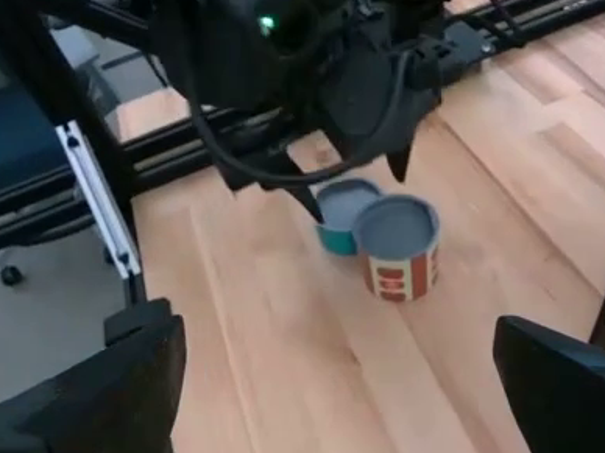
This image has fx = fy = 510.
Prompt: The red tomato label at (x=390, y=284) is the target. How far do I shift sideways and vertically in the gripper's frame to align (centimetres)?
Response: Go 5.7 centimetres right and 10.6 centimetres down.

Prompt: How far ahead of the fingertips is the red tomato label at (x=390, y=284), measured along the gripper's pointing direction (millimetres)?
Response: Around 255 millimetres forward.

